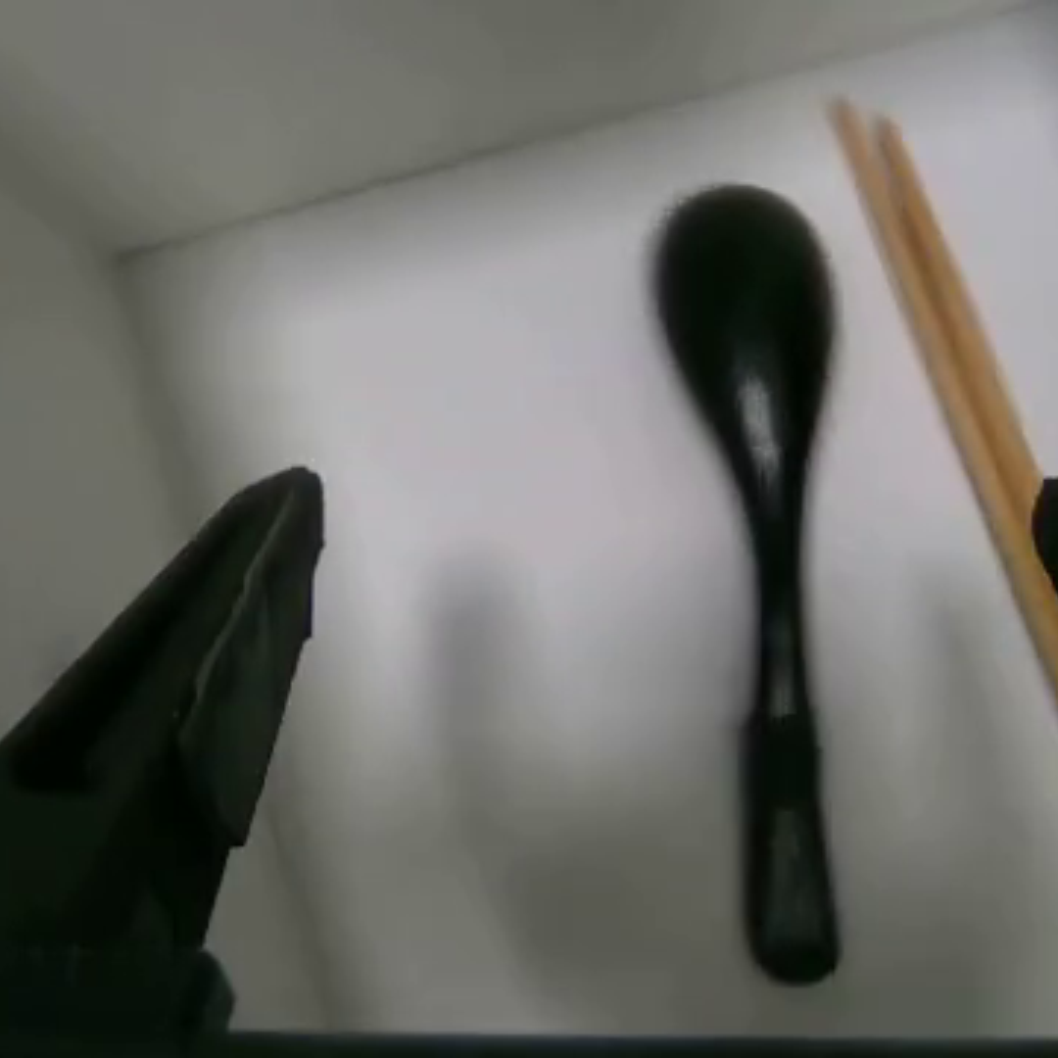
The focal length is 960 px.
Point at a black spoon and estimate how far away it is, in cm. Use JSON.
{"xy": [742, 277], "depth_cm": 20.1}
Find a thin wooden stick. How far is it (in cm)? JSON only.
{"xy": [1009, 498], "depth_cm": 21.0}
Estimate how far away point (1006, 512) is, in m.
0.209
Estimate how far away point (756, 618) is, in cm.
20.2
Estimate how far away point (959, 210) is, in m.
0.224
